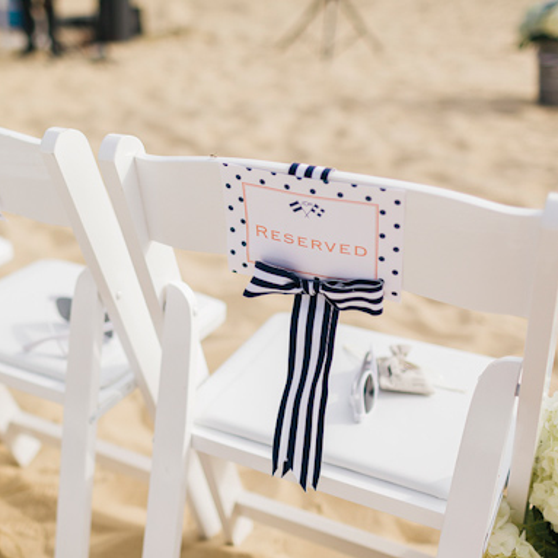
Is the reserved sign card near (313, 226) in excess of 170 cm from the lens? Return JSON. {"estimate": false}
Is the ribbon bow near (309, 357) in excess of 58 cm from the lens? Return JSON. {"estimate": true}
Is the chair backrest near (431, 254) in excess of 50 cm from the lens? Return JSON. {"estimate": true}
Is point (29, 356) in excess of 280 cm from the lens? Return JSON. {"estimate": false}
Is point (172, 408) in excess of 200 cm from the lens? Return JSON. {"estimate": false}
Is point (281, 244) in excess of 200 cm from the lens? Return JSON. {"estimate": false}
